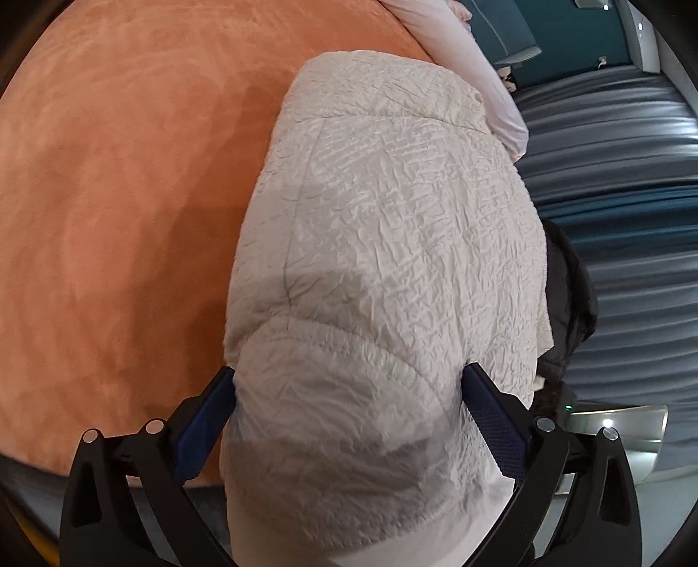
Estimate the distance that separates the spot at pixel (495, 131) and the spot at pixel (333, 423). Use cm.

Approximately 120.1 cm.

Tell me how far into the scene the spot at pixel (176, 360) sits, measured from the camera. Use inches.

The depth is 4.6 in.

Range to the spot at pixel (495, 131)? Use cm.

Depth: 84.6 cm.

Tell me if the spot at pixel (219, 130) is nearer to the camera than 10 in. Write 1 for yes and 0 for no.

1

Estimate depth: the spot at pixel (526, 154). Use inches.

Its depth is about 50.2 in.

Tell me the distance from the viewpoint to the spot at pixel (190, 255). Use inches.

Close to 5.1 in.

